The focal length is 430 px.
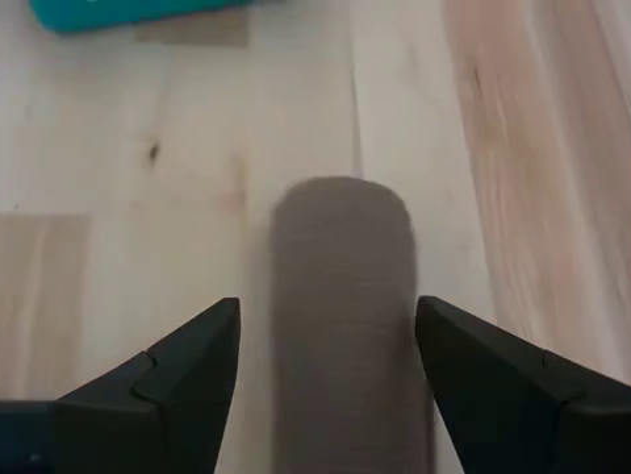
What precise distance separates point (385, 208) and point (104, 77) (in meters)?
0.122

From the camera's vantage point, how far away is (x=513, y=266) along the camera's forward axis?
0.548 feet

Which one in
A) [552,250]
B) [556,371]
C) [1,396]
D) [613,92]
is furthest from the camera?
[613,92]

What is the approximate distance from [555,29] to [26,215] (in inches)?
9.74

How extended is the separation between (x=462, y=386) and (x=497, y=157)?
12.6 cm

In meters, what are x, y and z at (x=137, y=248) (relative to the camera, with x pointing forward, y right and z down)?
(0.145, -0.062, 0.004)

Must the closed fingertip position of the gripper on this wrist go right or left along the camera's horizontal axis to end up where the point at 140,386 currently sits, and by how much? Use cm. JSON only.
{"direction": "left", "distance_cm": 2.9}

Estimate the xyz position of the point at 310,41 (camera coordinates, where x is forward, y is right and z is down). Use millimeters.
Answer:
(187, -2, -86)

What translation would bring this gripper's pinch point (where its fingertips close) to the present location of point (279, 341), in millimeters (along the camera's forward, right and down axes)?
(27, -16, 15)

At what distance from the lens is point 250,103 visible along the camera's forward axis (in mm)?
171

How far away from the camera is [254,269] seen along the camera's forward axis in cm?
15.0

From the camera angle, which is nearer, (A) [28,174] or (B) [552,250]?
(A) [28,174]

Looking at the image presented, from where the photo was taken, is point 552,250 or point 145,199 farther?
point 552,250

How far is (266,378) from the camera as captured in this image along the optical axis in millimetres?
138

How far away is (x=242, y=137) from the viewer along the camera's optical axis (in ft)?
0.543

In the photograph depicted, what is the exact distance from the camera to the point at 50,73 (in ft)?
0.528

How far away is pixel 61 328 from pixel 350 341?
0.093 meters

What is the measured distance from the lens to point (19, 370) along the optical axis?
0.126m

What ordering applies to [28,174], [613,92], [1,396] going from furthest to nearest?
[613,92] > [28,174] > [1,396]

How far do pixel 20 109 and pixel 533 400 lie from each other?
185 millimetres

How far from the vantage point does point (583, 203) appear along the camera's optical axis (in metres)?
0.182

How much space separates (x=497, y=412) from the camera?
2.86 inches

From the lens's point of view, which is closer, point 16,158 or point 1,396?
point 1,396

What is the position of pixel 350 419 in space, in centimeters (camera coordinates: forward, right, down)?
(12.3, 1.0, 5.3)

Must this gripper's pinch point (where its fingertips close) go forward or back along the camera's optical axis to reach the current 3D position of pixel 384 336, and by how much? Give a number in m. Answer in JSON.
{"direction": "forward", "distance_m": 0.023}

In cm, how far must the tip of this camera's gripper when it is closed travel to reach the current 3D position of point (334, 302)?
2.5
